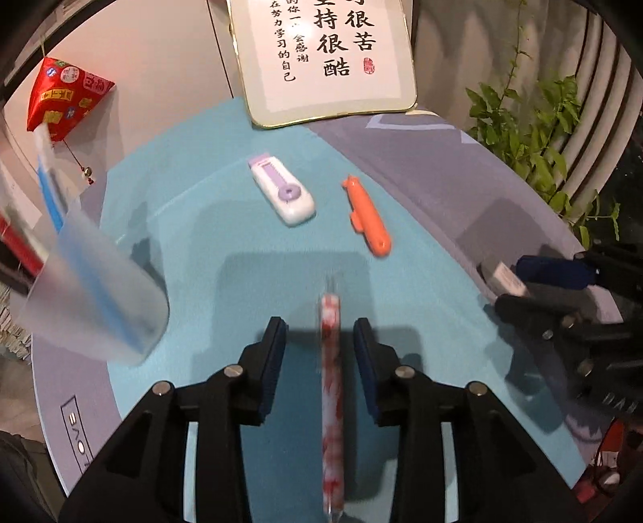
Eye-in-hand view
- distance camera the surface at (x=136, y=397)
A: 62 mm
B: 108 mm
- B
- How far does the surface at (x=358, y=448) lie from the point of view of this shot?
A: 45 mm
B: 96 mm
- B
- For this image, determine the depth of the surface at (x=272, y=235).
A: 295 mm
B: 162 mm
- B
